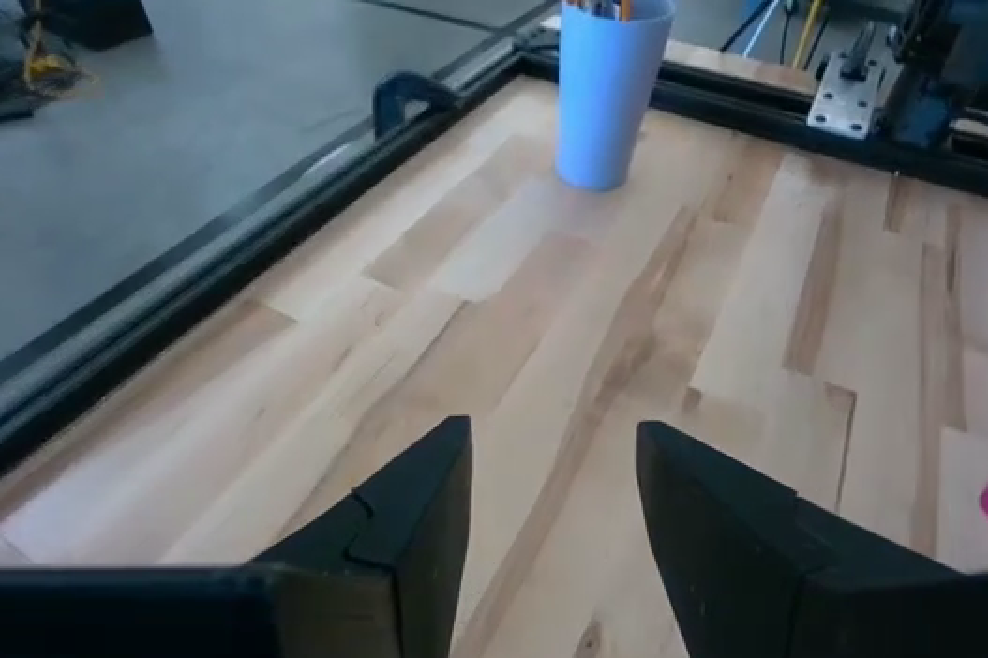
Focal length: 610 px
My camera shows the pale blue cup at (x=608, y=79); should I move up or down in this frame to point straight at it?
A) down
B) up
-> B
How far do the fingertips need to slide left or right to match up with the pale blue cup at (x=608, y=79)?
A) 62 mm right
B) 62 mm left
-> A
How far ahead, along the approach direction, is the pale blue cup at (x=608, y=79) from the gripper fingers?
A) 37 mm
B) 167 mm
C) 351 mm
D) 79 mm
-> C
